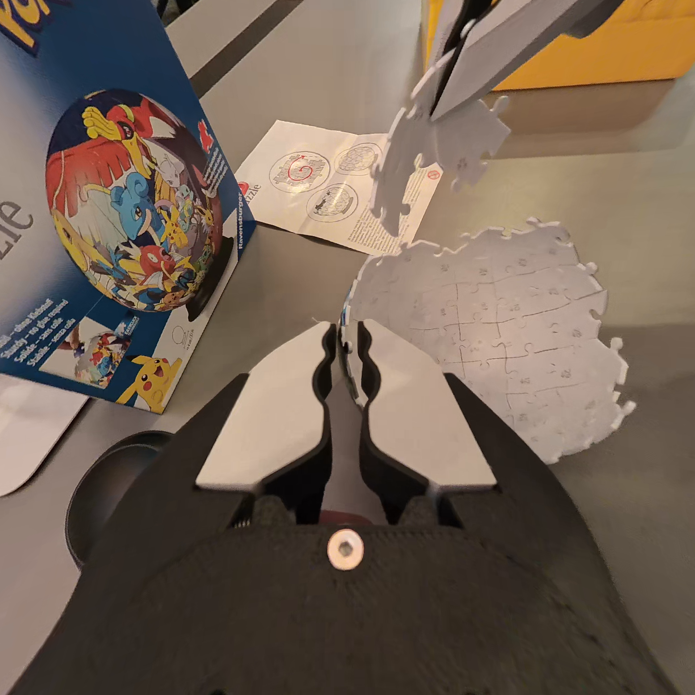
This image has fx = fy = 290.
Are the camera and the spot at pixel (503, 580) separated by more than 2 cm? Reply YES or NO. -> YES
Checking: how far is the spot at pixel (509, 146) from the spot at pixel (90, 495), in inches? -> 18 in
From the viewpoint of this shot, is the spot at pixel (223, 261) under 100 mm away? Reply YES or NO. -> NO
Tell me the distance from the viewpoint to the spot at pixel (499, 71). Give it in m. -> 0.10 m
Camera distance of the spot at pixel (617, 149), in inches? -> 11 in
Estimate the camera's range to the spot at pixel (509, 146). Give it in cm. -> 29 cm
